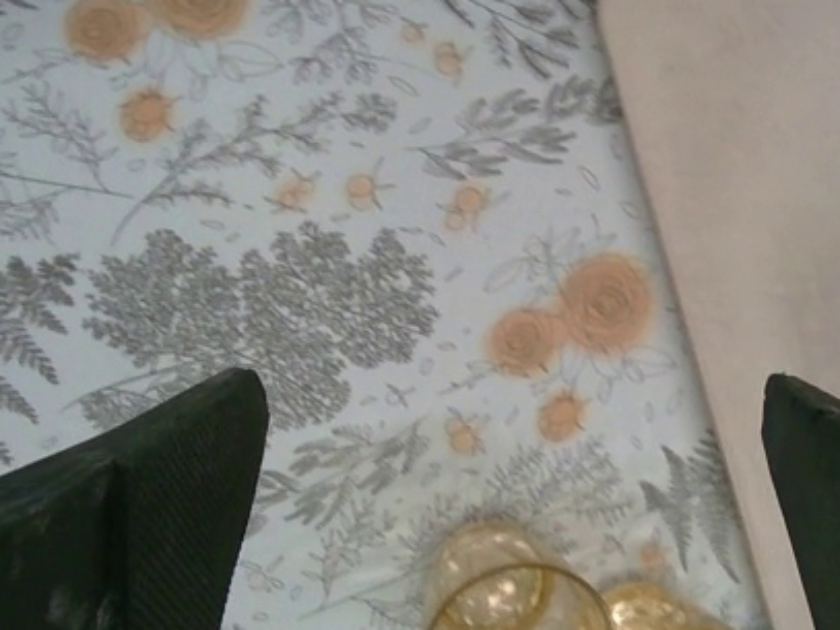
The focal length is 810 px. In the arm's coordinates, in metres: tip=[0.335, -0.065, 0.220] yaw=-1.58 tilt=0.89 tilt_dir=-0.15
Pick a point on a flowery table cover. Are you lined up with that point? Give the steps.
Flowery table cover: pixel (207, 100)
Where the gripper would land, going straight down: (438, 333)
Error right in the picture ~ -0.098 m
Error up in the picture ~ 0.100 m
Picture right, in the arm's axes = (cos(yaw), sin(yaw)) = (cos(-1.58), sin(-1.58)) = (-0.009, -1.000)
Picture up, in the arm's axes = (-sin(yaw), cos(yaw)) = (1.000, -0.009)
Move = error right * picture right + error up * picture up = -0.098 * (-0.009, -1.000) + 0.100 * (1.000, -0.009) = (0.101, 0.097) m
Goal = tip + move = (0.335, -0.065) + (0.101, 0.097) = (0.436, 0.032) m
Distance to move = sqrt(0.101**2 + 0.097**2) = 0.140 m
Lined up (within 0.02 m)? 0.140 >= 0.02, so no
